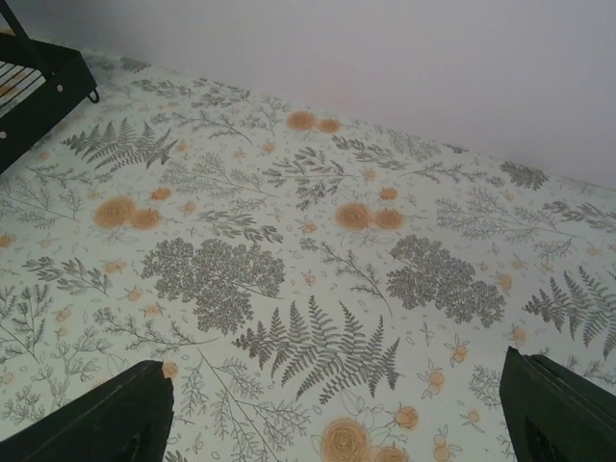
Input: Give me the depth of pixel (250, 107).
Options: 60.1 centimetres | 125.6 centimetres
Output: 60.1 centimetres
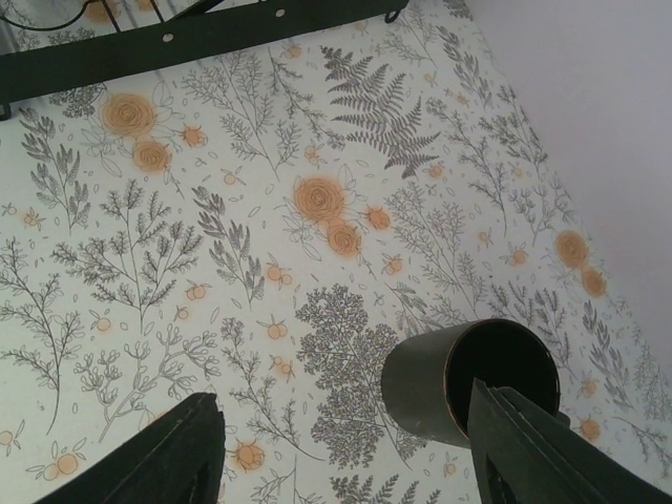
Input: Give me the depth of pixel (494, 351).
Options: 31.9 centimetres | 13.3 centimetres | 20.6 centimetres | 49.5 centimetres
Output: 31.9 centimetres
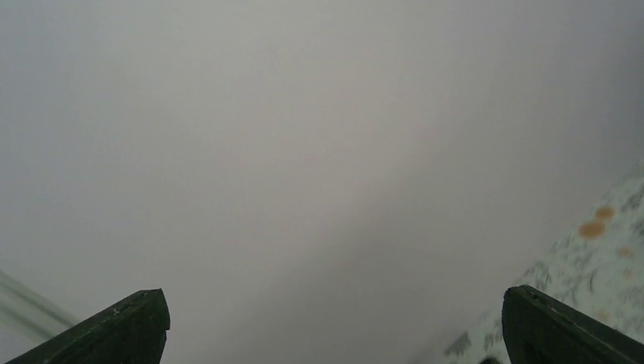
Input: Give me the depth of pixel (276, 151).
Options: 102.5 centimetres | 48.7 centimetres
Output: 48.7 centimetres
